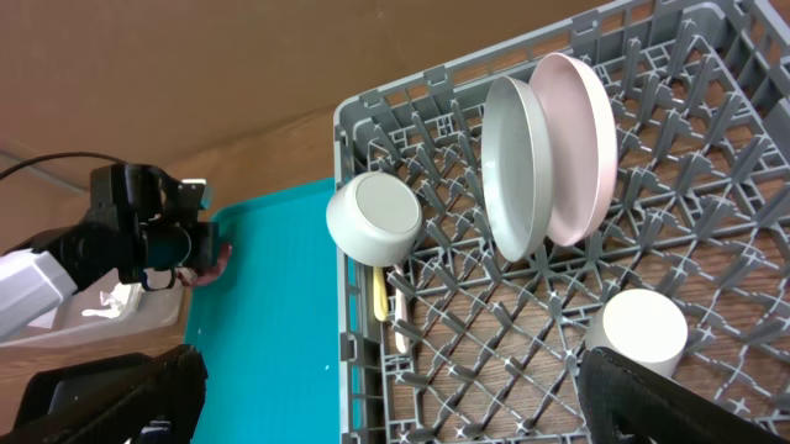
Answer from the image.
In which direction and by how much should the end effector translate sideways to align with the white cup located at (637, 326)? Answer: 19.0 cm to the right.
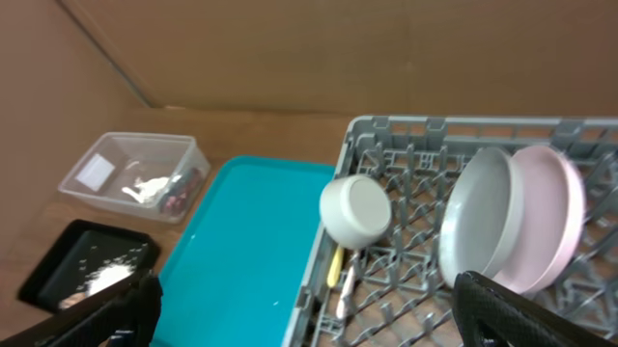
In which direction and by how much should the end effector translate sideways to align with the white cup? Answer: 6.8 cm to the right.
